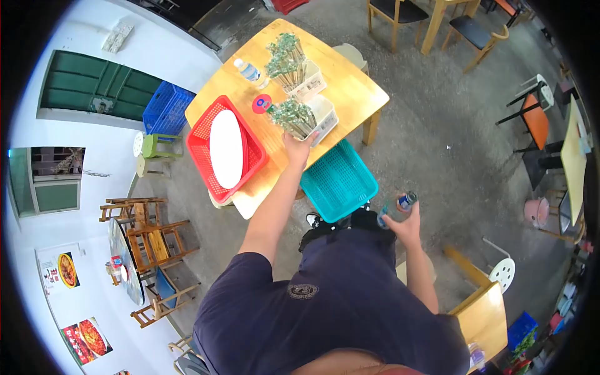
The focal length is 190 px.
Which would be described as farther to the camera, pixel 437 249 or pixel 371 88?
pixel 437 249

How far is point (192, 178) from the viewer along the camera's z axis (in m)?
1.852

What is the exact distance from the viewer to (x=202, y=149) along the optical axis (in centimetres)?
77.4

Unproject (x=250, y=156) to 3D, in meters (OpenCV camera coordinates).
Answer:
(-0.222, -0.165, 0.773)

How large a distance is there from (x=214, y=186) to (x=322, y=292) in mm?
653

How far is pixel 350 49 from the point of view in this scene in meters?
0.872

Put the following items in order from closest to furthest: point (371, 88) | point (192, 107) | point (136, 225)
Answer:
point (371, 88)
point (192, 107)
point (136, 225)

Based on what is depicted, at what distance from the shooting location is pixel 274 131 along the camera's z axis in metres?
0.758

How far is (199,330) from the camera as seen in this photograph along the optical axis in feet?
0.535

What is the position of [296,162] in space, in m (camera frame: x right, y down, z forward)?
(-0.019, -0.094, 0.529)

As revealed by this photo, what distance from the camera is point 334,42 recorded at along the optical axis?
1332 mm

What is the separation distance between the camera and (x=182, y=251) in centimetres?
191.0

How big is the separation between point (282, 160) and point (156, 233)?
172.7 cm

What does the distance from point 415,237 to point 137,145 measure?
265.6 centimetres

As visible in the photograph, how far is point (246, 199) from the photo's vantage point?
0.785m

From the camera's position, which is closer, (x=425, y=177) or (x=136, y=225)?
(x=425, y=177)

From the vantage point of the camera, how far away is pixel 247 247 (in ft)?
1.135

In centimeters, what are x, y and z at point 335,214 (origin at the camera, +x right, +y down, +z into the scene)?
(15.0, 8.7, 88.9)

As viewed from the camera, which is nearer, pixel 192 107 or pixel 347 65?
pixel 347 65

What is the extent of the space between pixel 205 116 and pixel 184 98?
54.25 inches

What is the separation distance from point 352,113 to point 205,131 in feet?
2.120

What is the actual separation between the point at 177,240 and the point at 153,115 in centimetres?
149.3

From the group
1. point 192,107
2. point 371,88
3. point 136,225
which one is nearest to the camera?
point 371,88
